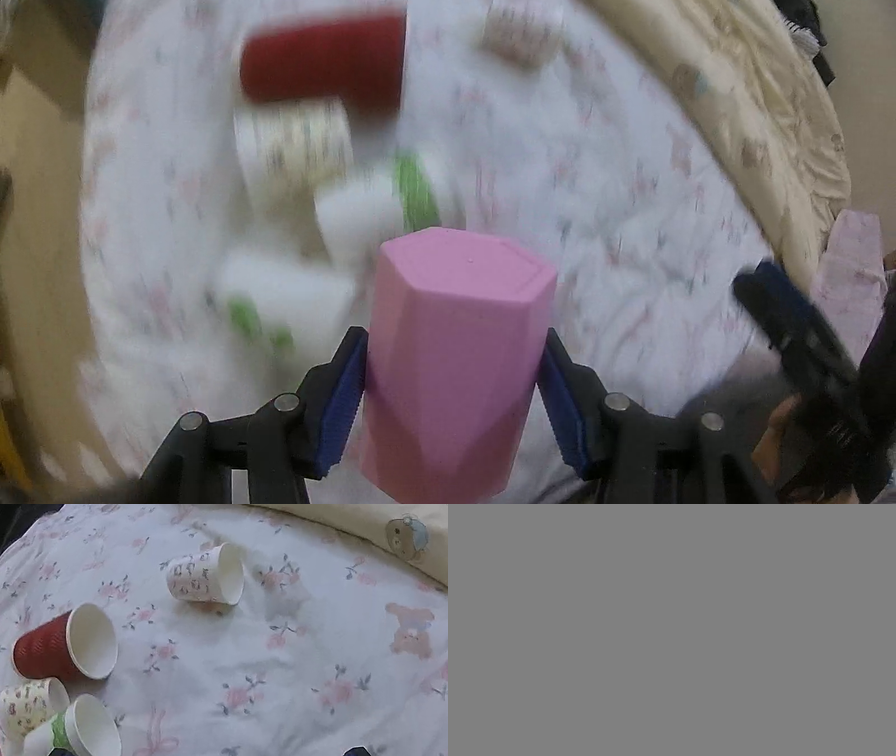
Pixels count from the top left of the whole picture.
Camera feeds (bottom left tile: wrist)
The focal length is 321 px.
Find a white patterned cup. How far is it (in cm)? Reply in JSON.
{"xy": [206, 574], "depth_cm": 33.4}
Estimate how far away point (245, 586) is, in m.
0.378
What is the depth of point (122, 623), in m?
0.407
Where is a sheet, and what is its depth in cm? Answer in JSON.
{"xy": [326, 678], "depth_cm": 27.8}
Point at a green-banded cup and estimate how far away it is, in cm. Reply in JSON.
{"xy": [84, 733], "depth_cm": 26.3}
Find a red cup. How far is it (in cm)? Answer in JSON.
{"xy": [63, 649], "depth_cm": 30.8}
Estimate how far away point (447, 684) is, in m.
0.225
